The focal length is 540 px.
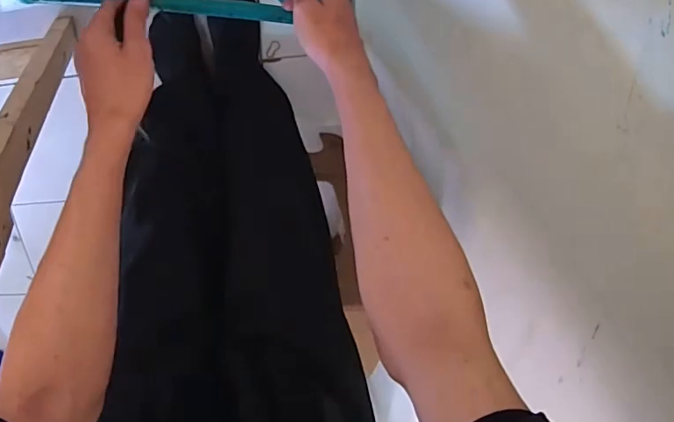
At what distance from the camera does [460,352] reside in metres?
0.32

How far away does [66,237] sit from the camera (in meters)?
0.37

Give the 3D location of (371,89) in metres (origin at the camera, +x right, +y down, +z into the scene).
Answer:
(0.031, -0.101, 0.452)

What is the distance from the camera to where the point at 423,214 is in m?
0.39

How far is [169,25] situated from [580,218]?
77.5 centimetres

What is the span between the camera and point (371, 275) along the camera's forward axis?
386 mm

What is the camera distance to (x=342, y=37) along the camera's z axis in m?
0.47

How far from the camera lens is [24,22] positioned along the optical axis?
81.0 cm

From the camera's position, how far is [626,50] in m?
0.37

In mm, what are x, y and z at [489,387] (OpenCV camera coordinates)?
(94, 104, 300)

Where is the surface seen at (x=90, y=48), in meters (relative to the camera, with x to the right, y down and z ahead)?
(-0.213, -0.141, 0.420)

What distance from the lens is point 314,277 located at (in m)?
0.63

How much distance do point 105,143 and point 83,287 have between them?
0.12 m

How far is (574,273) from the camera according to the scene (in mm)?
485
